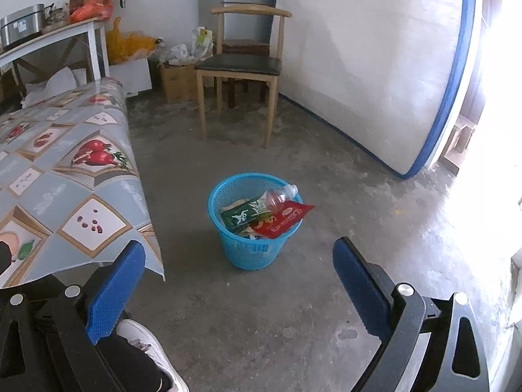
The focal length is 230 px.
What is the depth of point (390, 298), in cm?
6.0
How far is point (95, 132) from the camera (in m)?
0.350
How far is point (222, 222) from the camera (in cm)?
60.0
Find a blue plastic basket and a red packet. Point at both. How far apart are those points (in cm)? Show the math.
Blue plastic basket: pixel (244, 253), depth: about 57.6 cm
Red packet: pixel (293, 212), depth: about 57.5 cm
Gap across the image: about 16.1 cm
Depth gap = 57.6 - 57.5 = 0.1 cm
Straight-line distance = sqrt(gap across the image^2 + depth gap^2) = sqrt(16.1^2 + 0.1^2) = 16.1 cm
